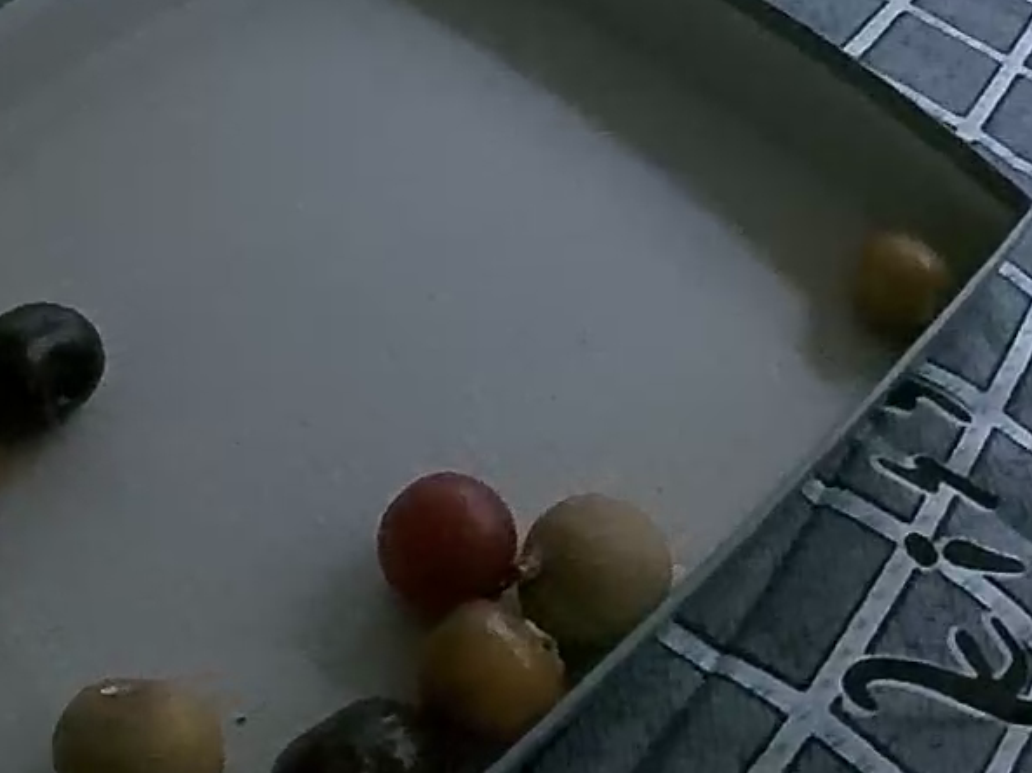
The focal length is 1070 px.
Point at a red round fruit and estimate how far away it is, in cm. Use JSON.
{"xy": [448, 540], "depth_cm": 17.1}
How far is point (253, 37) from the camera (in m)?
0.248
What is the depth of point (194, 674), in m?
0.179
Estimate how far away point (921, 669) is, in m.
0.183
